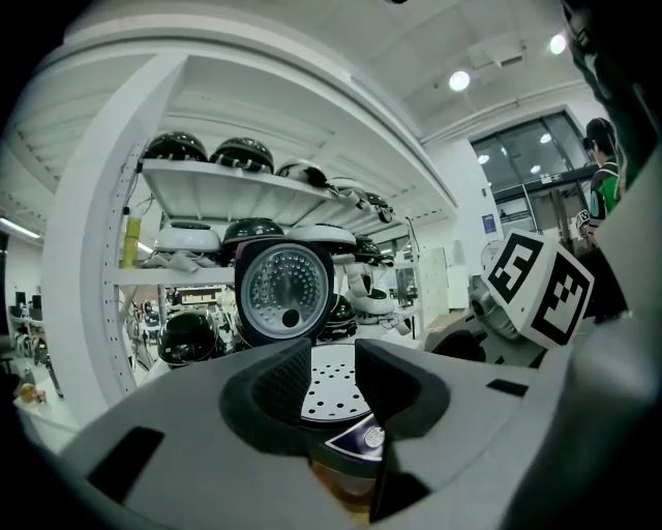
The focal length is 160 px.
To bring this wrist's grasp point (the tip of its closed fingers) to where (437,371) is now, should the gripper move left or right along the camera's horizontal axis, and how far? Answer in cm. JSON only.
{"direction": "right", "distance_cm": 3.8}

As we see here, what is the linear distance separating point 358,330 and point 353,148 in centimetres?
170.4

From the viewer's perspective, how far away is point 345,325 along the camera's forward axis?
32.65 inches

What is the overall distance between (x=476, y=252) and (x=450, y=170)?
2356 millimetres

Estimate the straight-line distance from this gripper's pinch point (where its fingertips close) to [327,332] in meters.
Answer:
0.784

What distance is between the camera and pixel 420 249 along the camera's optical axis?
13.151 ft

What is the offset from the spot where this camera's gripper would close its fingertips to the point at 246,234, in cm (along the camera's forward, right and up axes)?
(44.8, -33.9, 16.2)

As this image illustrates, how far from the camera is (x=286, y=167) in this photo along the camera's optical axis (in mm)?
770

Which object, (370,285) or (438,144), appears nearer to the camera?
(370,285)

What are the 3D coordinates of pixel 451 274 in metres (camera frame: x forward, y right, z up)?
(3.366, 2.978, -0.311)

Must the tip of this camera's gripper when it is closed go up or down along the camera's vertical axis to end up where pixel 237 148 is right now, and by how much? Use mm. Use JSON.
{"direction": "up", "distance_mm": 516}

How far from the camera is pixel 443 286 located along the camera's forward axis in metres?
3.453

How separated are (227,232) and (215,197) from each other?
287 millimetres

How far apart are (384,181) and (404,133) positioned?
1.004 meters

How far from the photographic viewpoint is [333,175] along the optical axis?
83.21 inches

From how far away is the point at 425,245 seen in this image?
404.9 cm

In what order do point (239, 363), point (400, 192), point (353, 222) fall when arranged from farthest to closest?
point (400, 192)
point (353, 222)
point (239, 363)

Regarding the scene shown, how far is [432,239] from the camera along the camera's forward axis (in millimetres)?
3910

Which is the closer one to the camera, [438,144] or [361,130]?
[361,130]

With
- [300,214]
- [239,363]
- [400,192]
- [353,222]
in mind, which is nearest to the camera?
[239,363]

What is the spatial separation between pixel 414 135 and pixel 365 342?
18.225ft

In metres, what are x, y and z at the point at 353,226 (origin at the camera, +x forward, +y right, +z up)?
(1.489, 0.202, 0.352)

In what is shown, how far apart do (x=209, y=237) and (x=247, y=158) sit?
0.354 meters

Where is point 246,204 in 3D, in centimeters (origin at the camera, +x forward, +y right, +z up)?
(82.3, -50.3, 34.1)

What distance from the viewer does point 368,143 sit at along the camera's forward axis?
129.7 centimetres

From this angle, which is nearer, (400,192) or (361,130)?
(361,130)

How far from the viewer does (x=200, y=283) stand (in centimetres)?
42.1
